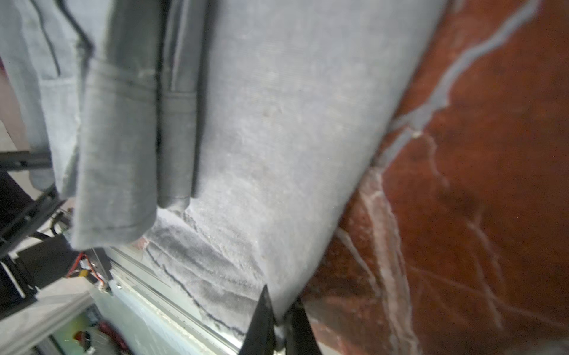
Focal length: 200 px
Input: Which one is more distant from the lens: point (442, 277) or point (272, 259)? Tell me briefly.
Output: It would be point (272, 259).
Input: In three-dimensional space, how far apart are point (192, 74) and point (167, 328)? (Unit: cm) Roughly is fine. Tell me briefly.
Output: ~27 cm
Input: Out of point (235, 159) and point (236, 280), which one is the farther away? Tell me briefly.
Output: That would be point (236, 280).
